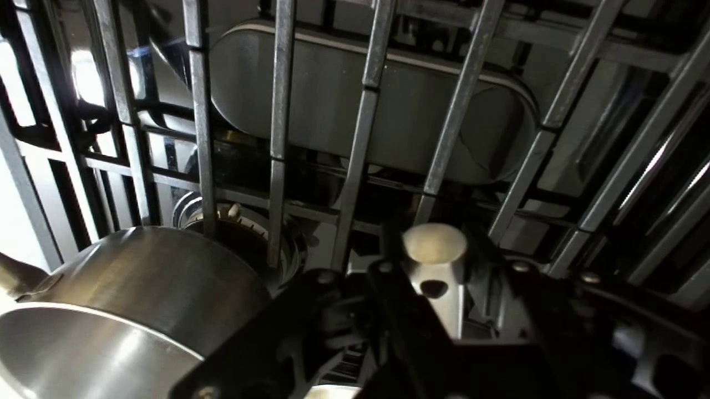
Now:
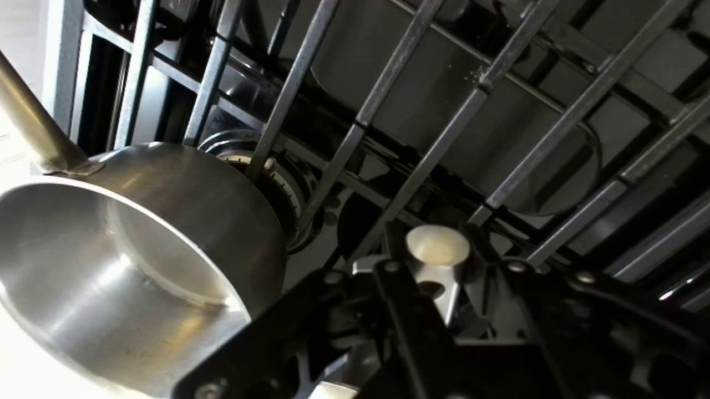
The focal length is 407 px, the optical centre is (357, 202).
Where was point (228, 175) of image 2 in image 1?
[185, 244]
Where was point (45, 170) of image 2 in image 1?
[13, 298]
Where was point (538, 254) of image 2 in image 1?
[499, 224]
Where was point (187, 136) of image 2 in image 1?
[142, 216]
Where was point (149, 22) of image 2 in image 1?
[65, 128]
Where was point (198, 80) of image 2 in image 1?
[128, 165]
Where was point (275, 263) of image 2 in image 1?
[254, 308]
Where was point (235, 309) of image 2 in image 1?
hidden
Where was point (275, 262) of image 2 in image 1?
[254, 307]
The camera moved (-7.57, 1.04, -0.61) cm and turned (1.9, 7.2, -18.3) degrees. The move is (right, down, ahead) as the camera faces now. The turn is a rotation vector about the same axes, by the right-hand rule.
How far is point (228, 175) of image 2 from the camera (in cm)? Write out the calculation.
In image 1: (185, 244)
Lens distortion: small
Without the rotation = (185, 244) rotated by (-1.9, -7.2, 18.3) degrees = (114, 192)
Disparity in x = 114 - 228 = -114 px
Pixels from centre = 114 - 357 = -243 px
Depth = (focal length · move right - pixels from centre · move ahead) / disparity = (407 · (-7.57) - (-243) · (-0.61)) / (-114) = (-3080.99 - 148.23) / (-114) = -3229.22 / (-114) = 28.3 cm
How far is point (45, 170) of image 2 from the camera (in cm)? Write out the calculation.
In image 1: (13, 298)
Lens distortion: small
Without the rotation = (13, 298) rotated by (-1.9, -7.2, 18.3) degrees = (-105, 188)
Disparity in x = -105 - 45 = -150 px
Pixels from centre = -105 - 357 = -462 px
Depth = (focal length · move right - pixels from centre · move ahead) / disparity = (407 · (-7.57) - (-462) · (-0.61)) / (-150) = (-3080.99 - 281.82) / (-150) = -3362.81 / (-150) = 22.4 cm
